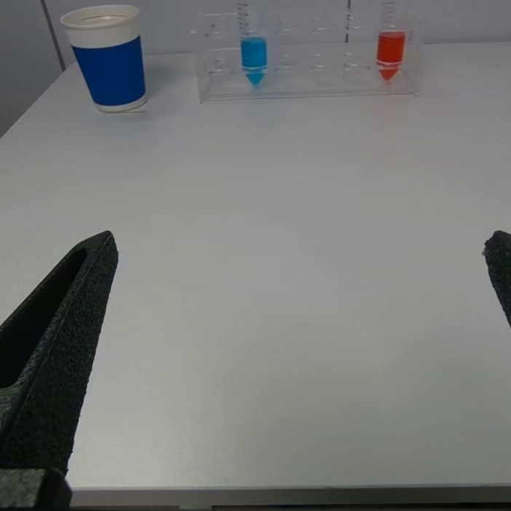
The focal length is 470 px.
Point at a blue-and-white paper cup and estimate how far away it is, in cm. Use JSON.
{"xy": [102, 26], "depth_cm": 45.3}
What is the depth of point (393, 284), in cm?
30.0
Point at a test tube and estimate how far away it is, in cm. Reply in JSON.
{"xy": [392, 37], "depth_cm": 50.1}
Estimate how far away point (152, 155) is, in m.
0.442
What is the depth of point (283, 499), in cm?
21.2
